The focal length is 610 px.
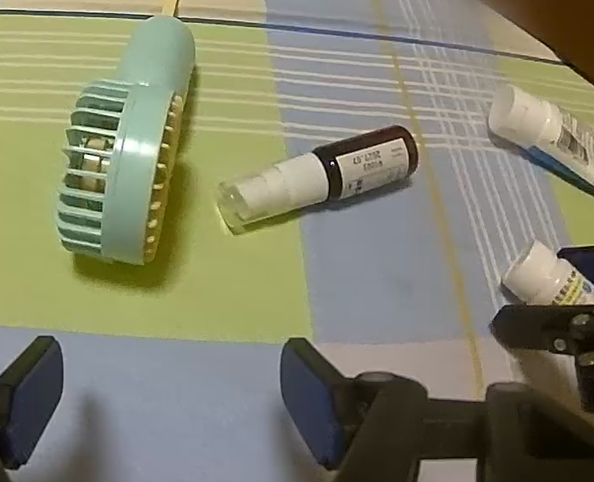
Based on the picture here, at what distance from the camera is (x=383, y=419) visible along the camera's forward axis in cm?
9.2

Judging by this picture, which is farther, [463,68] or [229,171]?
[463,68]

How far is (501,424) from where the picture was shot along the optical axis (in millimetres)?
87

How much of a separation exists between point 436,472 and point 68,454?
13.2 cm

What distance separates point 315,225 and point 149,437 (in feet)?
0.363

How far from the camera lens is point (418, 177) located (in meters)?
0.285

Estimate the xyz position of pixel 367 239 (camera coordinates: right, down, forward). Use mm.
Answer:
(30, 0, 261)

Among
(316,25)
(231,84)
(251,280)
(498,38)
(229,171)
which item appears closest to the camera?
(251,280)

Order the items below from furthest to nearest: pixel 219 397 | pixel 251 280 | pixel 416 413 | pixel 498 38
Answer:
pixel 498 38 > pixel 251 280 > pixel 219 397 > pixel 416 413

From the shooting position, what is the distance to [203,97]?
0.278 meters

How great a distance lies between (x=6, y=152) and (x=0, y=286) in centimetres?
6.4

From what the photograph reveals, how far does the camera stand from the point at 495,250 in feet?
0.907

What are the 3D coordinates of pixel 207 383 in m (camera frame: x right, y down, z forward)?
(-0.031, 0.051, 0.213)

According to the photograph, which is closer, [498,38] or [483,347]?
[483,347]

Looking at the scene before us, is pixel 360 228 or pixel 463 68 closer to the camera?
pixel 360 228

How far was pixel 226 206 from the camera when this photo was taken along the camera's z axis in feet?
0.795

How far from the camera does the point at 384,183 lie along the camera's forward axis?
0.263m

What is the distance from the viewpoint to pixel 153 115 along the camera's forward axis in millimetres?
186

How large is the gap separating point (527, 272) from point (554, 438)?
0.564ft

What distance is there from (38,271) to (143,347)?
0.163 feet

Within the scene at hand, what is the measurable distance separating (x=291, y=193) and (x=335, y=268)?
0.036 m

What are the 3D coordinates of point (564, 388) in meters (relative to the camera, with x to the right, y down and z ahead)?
(0.122, 0.065, 0.250)

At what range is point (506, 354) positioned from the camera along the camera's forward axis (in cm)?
25.1
